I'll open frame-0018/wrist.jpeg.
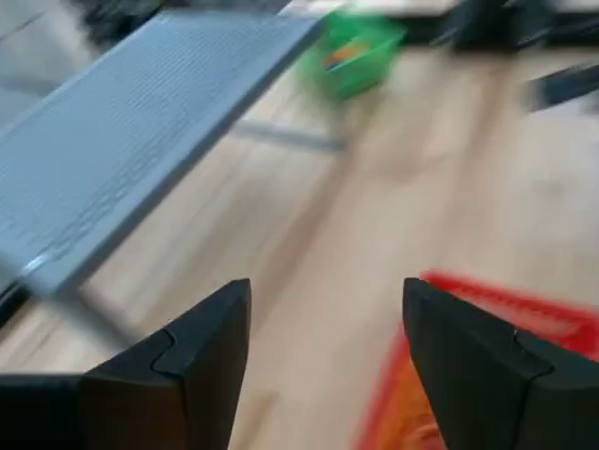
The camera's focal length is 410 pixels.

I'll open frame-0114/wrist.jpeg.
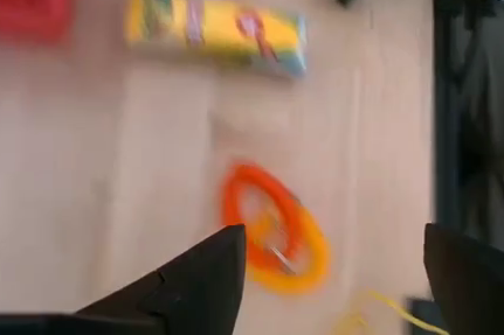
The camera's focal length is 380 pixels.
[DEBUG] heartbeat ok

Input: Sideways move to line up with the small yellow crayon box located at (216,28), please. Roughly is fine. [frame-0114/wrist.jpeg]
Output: Measured left/right from the fingertips, the small yellow crayon box located at (216,28) sits 5 centimetres left.
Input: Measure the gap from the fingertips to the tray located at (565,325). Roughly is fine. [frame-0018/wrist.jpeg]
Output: Straight-line range from the fingertips to the tray located at (565,325): 22 centimetres.
